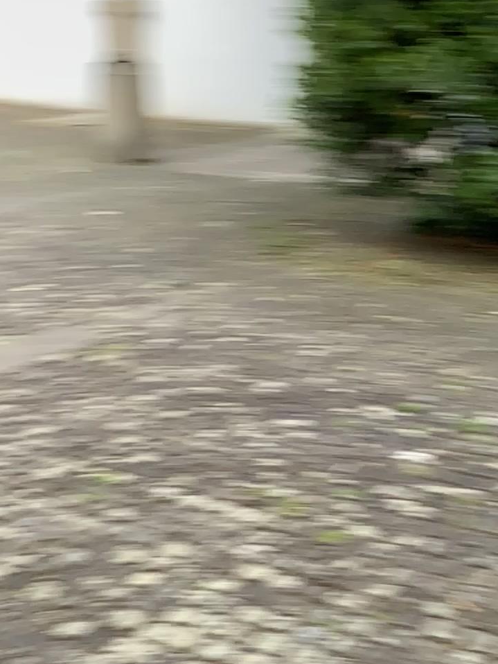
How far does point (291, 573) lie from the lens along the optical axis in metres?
3.06

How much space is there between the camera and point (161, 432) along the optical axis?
4170 mm

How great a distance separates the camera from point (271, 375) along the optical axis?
4849mm

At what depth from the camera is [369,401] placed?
14.8ft

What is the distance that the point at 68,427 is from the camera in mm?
4221

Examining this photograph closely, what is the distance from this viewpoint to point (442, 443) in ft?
13.2

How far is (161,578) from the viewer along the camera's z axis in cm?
305
